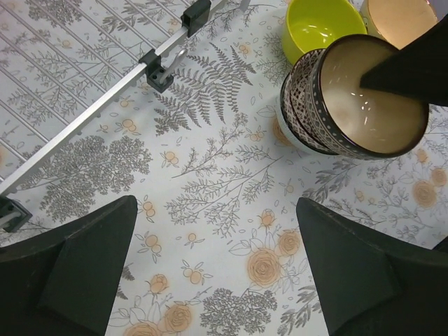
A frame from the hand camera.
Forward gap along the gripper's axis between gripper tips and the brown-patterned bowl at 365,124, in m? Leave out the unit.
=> 0.115
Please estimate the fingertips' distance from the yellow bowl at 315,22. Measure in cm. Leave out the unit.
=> 35.0
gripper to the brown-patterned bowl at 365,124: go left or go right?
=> right
